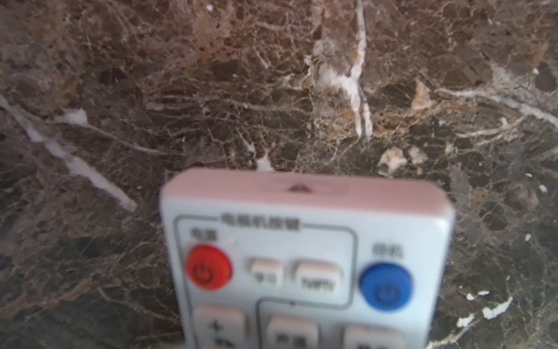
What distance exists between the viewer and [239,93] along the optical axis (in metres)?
0.131

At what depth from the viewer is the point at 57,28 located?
0.399 ft

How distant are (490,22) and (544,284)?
147 millimetres

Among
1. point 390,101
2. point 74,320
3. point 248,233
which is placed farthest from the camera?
point 390,101

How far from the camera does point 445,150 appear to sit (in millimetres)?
145

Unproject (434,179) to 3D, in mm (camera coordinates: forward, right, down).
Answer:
(143, 84, 3)

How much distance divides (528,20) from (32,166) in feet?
0.862

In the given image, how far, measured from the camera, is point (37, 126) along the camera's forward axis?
0.389ft

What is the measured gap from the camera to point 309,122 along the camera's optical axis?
0.135m

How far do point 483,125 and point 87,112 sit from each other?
0.198 metres

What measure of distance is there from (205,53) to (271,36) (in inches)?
1.26

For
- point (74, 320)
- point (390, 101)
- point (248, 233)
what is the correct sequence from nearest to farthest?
1. point (248, 233)
2. point (74, 320)
3. point (390, 101)

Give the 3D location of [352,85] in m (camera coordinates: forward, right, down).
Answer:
(0.139, 0.038, -0.041)

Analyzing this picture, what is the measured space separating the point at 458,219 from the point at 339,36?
0.111 m

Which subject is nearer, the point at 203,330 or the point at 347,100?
the point at 203,330

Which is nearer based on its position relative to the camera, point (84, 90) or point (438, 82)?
point (84, 90)

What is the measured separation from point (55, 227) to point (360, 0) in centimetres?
17.0

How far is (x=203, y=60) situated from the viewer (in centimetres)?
12.9

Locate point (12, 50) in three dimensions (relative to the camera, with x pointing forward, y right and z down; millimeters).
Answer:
(119, -105, -45)

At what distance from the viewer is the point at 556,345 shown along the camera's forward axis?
0.150 meters

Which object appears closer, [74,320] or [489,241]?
[74,320]

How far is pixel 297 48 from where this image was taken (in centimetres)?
13.6

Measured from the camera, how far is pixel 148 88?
0.125 meters
